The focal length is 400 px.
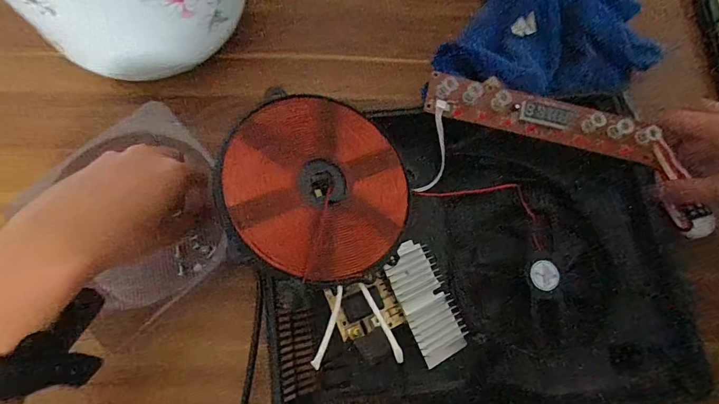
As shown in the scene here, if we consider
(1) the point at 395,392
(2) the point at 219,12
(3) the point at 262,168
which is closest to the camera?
(3) the point at 262,168

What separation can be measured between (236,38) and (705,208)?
50.2cm

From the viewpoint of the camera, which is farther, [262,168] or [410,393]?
[410,393]

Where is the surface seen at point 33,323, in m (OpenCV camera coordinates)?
(-0.184, 0.069, 0.228)

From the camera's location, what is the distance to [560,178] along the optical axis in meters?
0.363

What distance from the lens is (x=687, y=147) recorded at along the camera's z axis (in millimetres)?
370

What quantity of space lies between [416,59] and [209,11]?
217 millimetres

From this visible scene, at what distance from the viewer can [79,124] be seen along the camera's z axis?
18.19 inches

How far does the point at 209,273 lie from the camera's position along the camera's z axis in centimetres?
37.3

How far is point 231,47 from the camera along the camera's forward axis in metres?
0.457

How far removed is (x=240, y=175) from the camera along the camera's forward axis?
298mm

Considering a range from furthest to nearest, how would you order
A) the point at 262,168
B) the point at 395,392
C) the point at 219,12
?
the point at 219,12, the point at 395,392, the point at 262,168

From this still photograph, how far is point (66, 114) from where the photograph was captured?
461mm

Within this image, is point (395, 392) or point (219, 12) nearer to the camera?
point (395, 392)

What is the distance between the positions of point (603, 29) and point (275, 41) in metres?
0.345

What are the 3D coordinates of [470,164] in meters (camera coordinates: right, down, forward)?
(0.101, -0.034, 0.366)

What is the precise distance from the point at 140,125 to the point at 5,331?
0.197 meters

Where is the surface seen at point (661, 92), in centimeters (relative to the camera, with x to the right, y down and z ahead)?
(38.0, -13.8, 50.7)

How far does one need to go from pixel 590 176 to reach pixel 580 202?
0.026m

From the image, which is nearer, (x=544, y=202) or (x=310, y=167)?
(x=310, y=167)

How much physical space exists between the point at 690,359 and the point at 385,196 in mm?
288

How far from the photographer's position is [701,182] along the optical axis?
0.365m

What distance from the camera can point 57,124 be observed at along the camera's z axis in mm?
455
